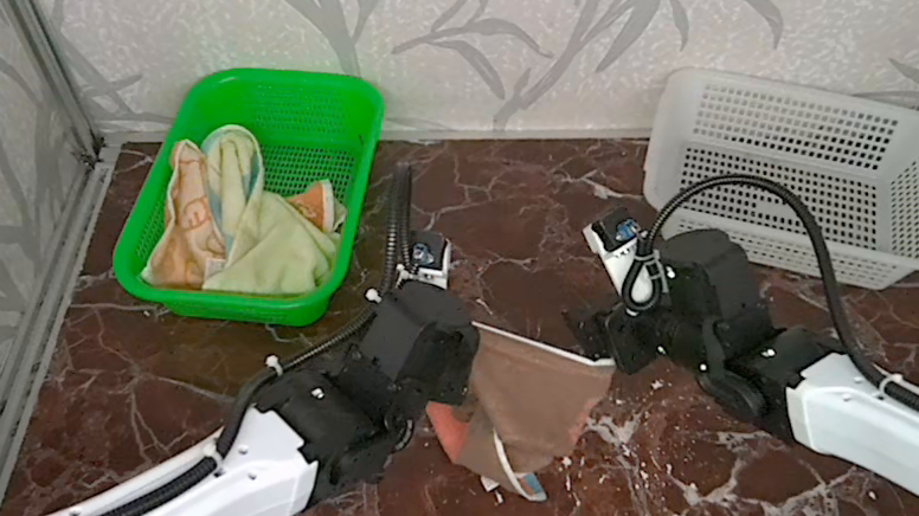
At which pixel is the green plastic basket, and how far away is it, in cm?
(322, 127), 115.4 cm
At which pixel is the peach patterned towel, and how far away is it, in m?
(191, 247), 1.033 m
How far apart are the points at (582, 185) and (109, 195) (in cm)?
64.3
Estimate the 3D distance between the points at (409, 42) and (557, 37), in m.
0.198
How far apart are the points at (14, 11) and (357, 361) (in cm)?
73.6
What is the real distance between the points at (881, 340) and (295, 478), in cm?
77.2
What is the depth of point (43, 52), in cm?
112.0
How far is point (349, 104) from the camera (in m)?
1.195
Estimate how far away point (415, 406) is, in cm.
64.9
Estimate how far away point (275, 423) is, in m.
0.567
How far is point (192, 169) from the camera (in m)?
1.070
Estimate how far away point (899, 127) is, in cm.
113.8
